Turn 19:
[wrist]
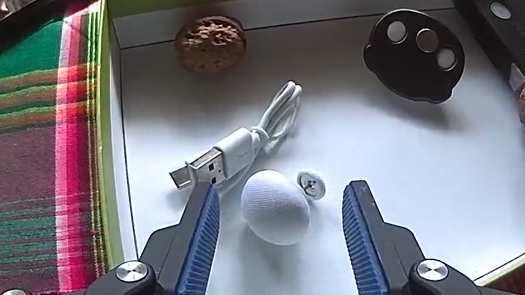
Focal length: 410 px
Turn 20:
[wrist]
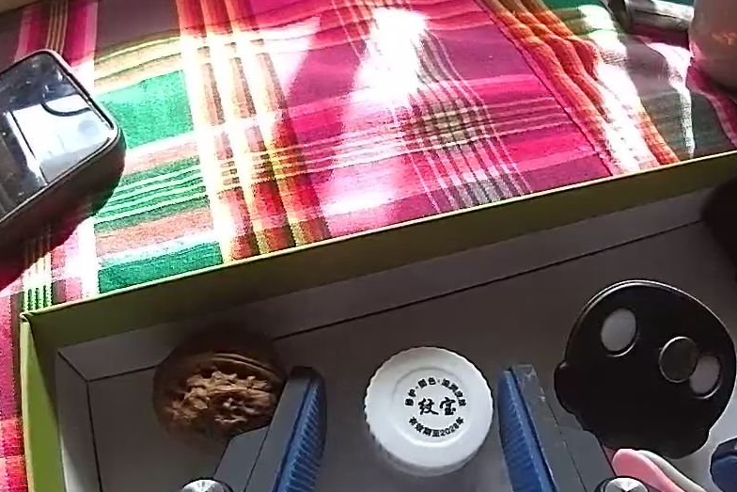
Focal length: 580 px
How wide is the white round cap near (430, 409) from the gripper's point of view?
27 millimetres
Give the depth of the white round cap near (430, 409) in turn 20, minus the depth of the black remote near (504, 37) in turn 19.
-72 millimetres
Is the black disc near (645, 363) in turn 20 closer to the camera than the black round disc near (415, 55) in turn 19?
yes
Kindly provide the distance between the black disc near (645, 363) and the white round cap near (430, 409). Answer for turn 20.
53 millimetres
